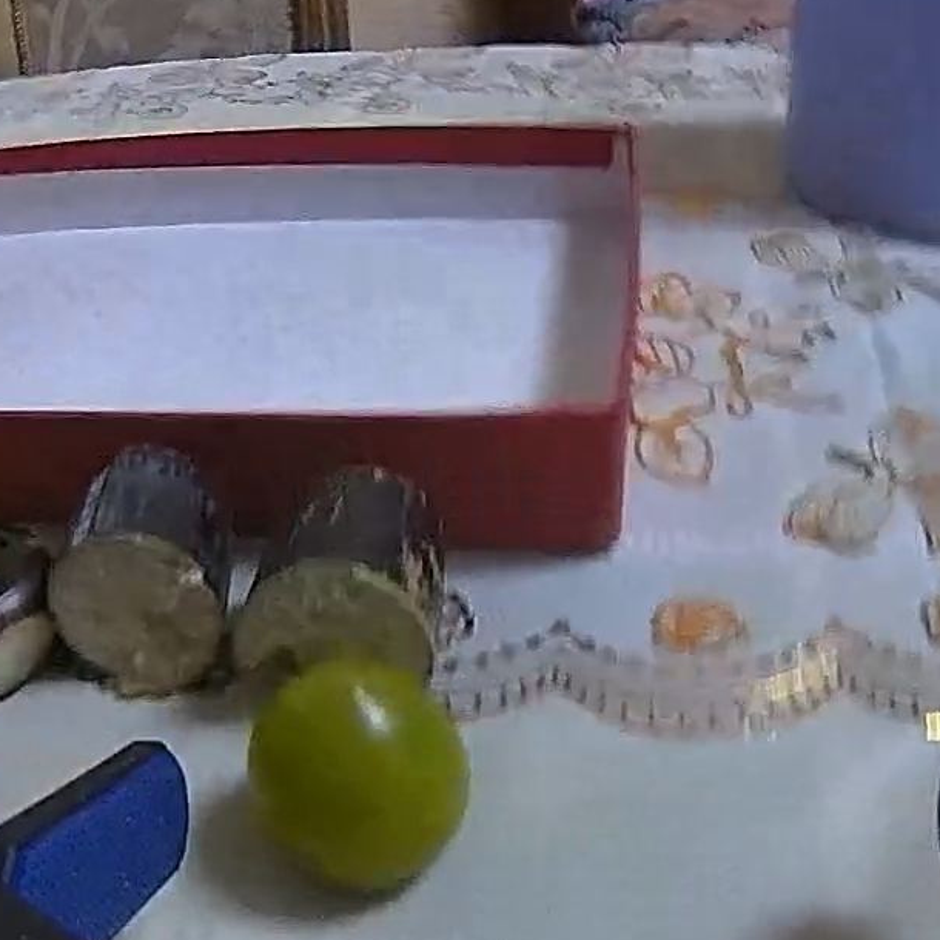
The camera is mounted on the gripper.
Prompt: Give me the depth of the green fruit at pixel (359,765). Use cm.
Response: About 15.5 centimeters from the camera.

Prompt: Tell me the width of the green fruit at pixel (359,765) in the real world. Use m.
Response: I'd say 0.033 meters.

